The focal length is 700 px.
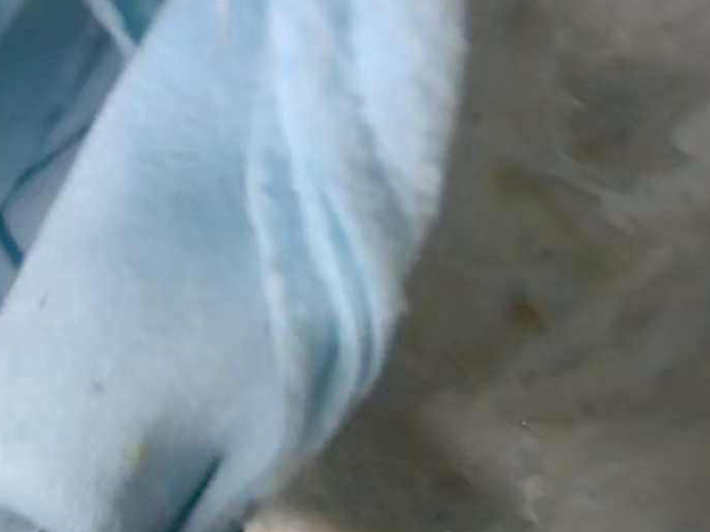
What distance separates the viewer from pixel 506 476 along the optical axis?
119 mm

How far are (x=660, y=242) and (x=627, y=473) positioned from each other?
30mm

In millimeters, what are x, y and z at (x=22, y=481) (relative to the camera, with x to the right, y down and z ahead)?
(-36, 23, 76)

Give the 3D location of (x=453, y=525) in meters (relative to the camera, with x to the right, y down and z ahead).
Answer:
(0.012, 0.034, 0.121)

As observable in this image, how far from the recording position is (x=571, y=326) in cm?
11.6

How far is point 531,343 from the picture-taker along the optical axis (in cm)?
11.7

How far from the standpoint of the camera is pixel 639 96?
0.11 meters

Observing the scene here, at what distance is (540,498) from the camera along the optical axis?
118mm

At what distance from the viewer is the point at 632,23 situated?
0.365 ft

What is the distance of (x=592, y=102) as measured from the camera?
4.45 inches

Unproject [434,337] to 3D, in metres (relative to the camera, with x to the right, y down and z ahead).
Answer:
(0.010, 0.009, 0.120)

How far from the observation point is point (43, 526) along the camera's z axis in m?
0.08

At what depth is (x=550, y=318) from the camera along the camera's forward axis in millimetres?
116

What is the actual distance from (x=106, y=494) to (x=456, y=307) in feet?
0.20
